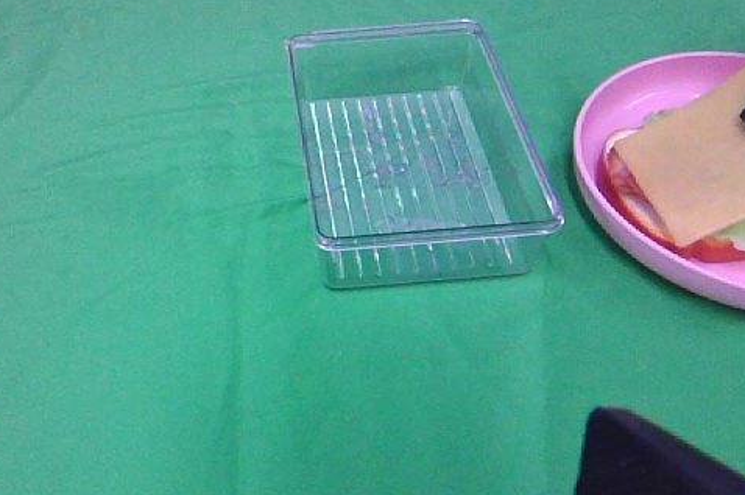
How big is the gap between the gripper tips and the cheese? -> 17 inches.
